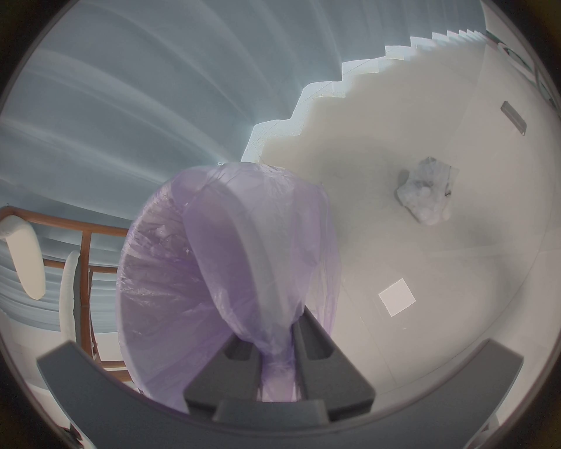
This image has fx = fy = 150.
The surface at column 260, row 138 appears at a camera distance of 0.474 metres.
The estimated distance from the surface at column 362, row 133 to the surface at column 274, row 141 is 0.261 metres.
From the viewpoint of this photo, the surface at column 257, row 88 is 0.301 metres away.
